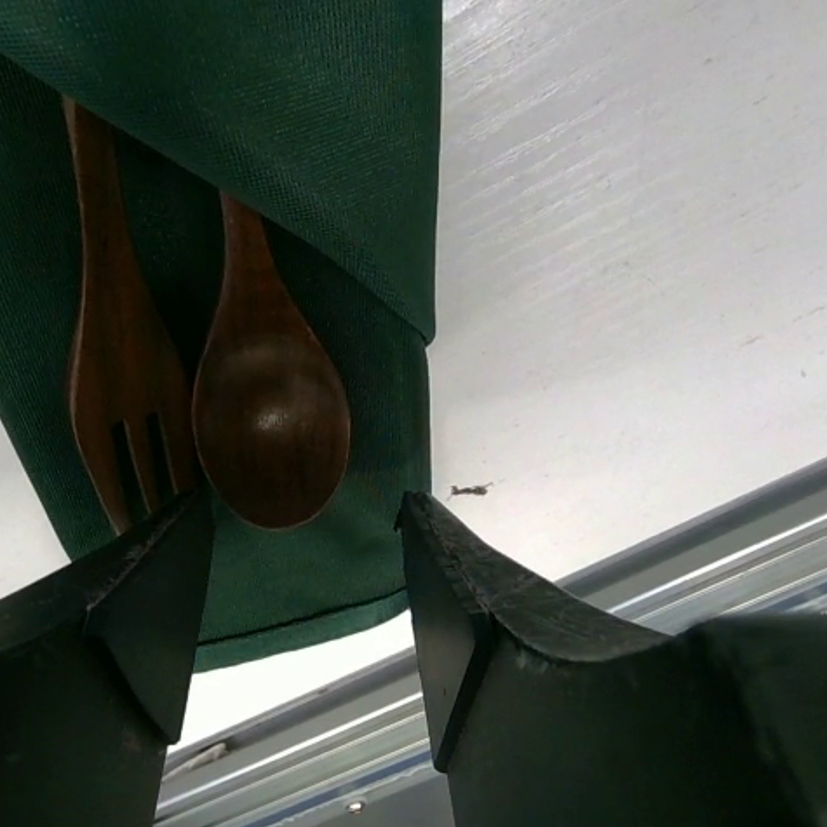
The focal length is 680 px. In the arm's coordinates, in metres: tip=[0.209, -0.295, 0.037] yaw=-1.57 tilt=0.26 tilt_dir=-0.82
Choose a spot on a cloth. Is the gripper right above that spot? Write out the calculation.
Cloth: at (295, 105)
Going straight down, the gripper lands at: (305, 501)
Gap right in the image ≈ 0.003 m
Gap up in the image ≈ 0.079 m
Image right, in the arm's axes = (cos(yaw), sin(yaw)) = (cos(-1.57), sin(-1.57)) = (0.001, -1.000)
Image up, in the arm's axes = (-sin(yaw), cos(yaw)) = (1.000, 0.001)
Move = gap right × image right + gap up × image up = 0.003 × (0.001, -1.000) + 0.079 × (1.000, 0.001) = (0.079, -0.003) m
Goal = tip + move = (0.209, -0.295) + (0.079, -0.003) = (0.288, -0.298) m
Distance to move = √(0.079² + (-0.003)²) = 0.079 m
Lined up (within 0.02 m)? 0.079 ≥ 0.02, so no
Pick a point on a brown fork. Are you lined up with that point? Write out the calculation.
Brown fork: at (127, 383)
Going straight down, the gripper lands at: (305, 501)
Gap right in the image ≈ -0.031 m
Gap up in the image ≈ 0.033 m
Image right, in the arm's axes = (cos(yaw), sin(yaw)) = (cos(-1.57), sin(-1.57)) = (0.001, -1.000)
Image up, in the arm's axes = (-sin(yaw), cos(yaw)) = (1.000, 0.001)
Move = gap right × image right + gap up × image up = -0.031 × (0.001, -1.000) + 0.033 × (1.000, 0.001) = (0.033, 0.031) m
Goal = tip + move = (0.209, -0.295) + (0.033, 0.031) = (0.242, -0.264) m
Distance to move = √(0.033² + 0.031²) = 0.045 m
Lined up (within 0.02 m)? 0.045 ≥ 0.02, so no
